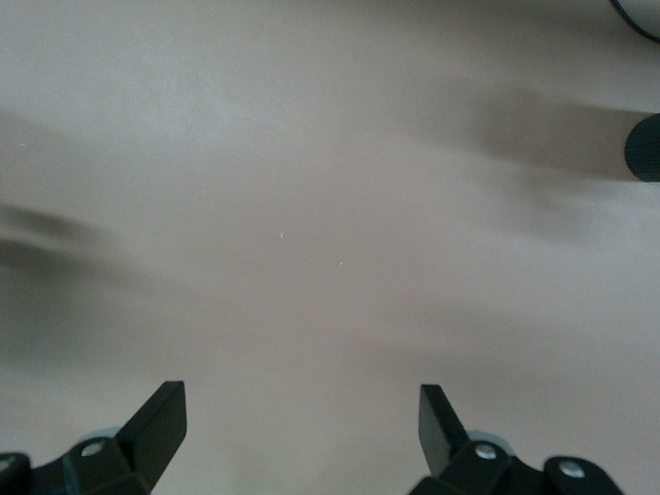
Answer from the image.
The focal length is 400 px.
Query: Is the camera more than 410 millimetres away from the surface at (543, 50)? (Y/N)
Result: Y
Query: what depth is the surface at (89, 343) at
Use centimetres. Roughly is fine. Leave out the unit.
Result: 63
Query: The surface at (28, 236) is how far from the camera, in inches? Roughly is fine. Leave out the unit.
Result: 24
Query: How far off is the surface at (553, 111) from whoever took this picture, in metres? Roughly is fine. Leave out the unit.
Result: 0.56
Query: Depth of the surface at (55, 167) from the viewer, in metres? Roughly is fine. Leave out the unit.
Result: 0.59
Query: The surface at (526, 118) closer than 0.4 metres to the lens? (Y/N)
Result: N
